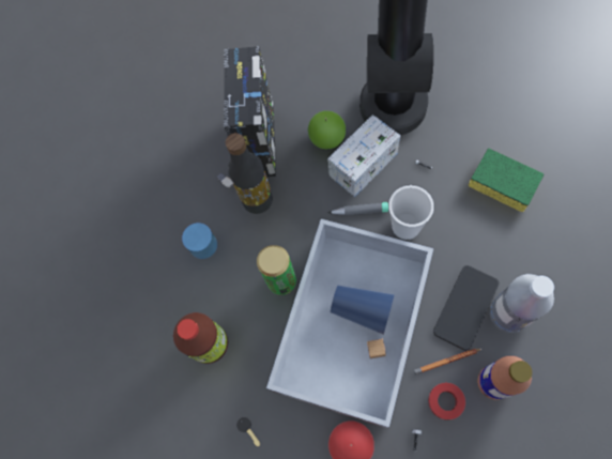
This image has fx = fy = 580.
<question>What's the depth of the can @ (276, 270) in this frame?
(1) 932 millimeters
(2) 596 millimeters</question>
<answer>1</answer>
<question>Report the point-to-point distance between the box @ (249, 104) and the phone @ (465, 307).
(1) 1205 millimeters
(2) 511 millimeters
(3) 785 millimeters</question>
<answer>2</answer>
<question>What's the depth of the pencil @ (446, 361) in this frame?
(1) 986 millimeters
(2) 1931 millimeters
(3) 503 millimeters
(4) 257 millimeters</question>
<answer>1</answer>
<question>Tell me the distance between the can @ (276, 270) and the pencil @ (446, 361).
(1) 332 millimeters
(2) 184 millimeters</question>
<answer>1</answer>
